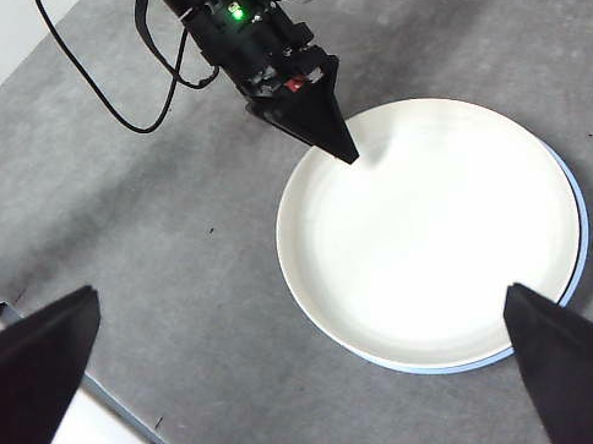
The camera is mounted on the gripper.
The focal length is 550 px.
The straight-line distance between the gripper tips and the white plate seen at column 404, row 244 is 29.1 centimetres.
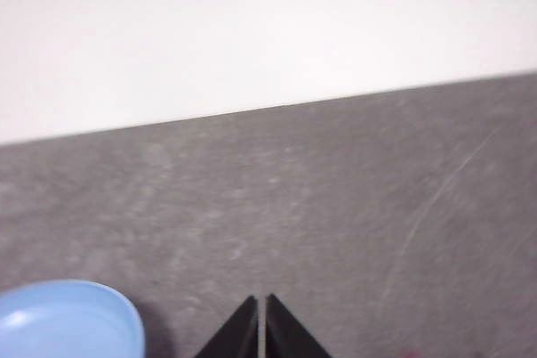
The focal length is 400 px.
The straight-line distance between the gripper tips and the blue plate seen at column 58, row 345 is 23.5 centimetres.
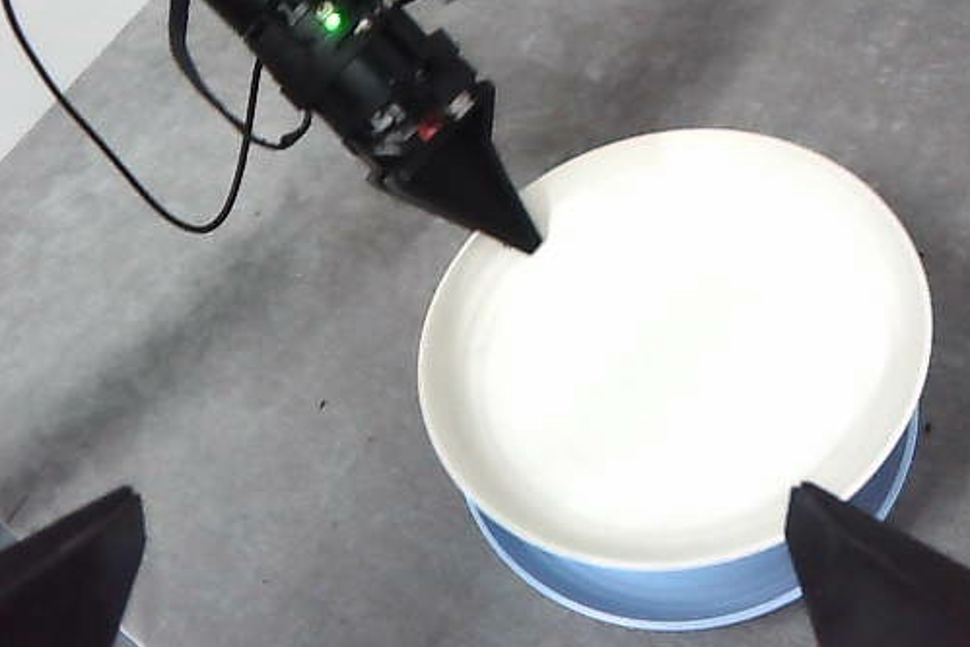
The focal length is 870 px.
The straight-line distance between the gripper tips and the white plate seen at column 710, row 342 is 27.4 centimetres.
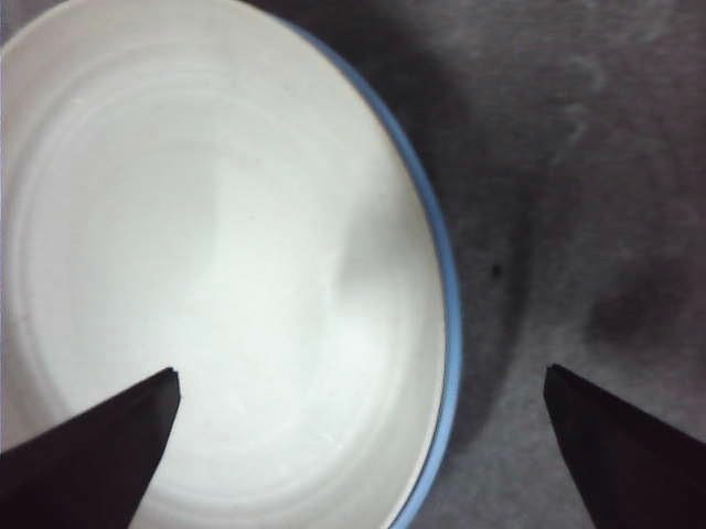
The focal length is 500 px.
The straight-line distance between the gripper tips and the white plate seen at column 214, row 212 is 9.4 centimetres.
